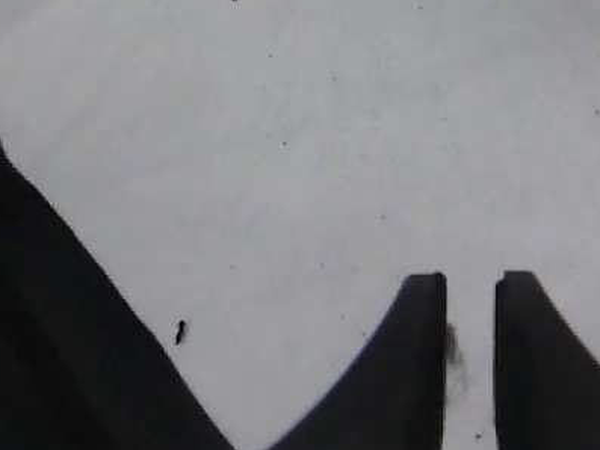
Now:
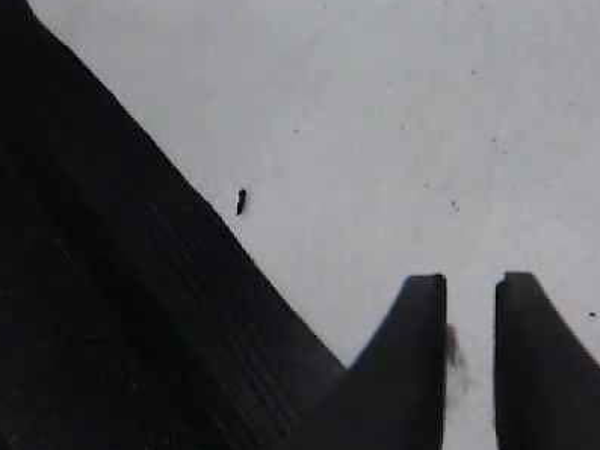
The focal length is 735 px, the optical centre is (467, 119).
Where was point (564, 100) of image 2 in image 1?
[456, 241]
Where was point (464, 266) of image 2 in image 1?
hidden
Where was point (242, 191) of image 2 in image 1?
[181, 322]
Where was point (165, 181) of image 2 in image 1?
[114, 312]
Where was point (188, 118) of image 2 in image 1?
[137, 253]
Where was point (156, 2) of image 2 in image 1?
[116, 147]
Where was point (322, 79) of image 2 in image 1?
[256, 219]
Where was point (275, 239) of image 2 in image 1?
[209, 366]
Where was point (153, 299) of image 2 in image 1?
[97, 423]
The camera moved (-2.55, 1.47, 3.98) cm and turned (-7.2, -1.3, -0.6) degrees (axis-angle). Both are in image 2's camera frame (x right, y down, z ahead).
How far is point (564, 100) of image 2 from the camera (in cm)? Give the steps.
Same point in image 1: (456, 241)
Lens distortion: small
With the camera's turn undone = (456, 241) rotated by (7.2, 1.3, 0.6) degrees = (472, 148)
Shift in x = 472 - 564 = -92 px
Pixels from centre = 472 - 467 = 5 px
Depth = (focal length * move right - pixels from centre * move ahead) / shift = (735 * (-2.55) - 5 * 3.98) / (-92) = (-1874.25 - 19.9) / (-92) = -1894.15 / (-92) = 20.6 cm
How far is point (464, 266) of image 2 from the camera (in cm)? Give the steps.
Same point in image 1: hidden, so can't triangulate
Estimated depth ~ 20.8 cm
